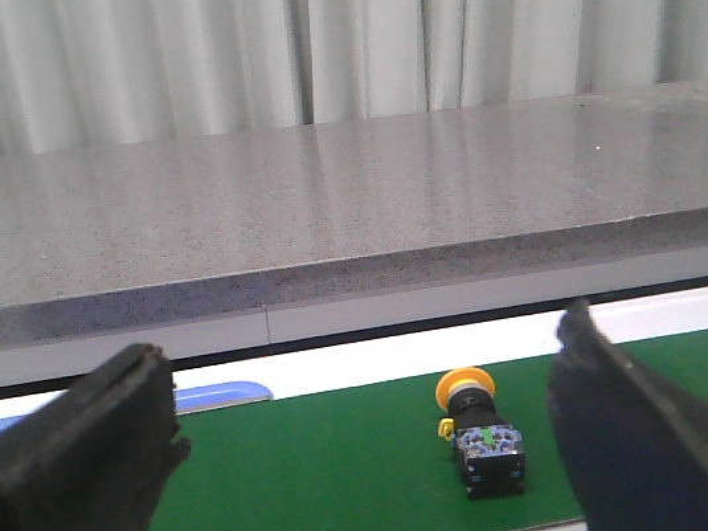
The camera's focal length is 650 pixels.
1. Judge whether point column 458, row 473 lies more than 60 centimetres away from the camera. Write 1 for yes and 0 for no.
0
2. Is point column 28, row 92 nearer the camera than point column 33, row 501, or is it the reverse?
I'd say point column 33, row 501.
3. what's the gap in depth from point column 454, row 220 to point column 687, row 47
In centimetres, please.
Something like 57.0 centimetres.
4. How far does point column 62, row 155 lie from the point of view of this shot? In centimetres, please.
Its depth is about 115.4 centimetres.
5. Let me know the depth of point column 388, row 99. In centimetres, please.
Estimated at 121.5 centimetres.
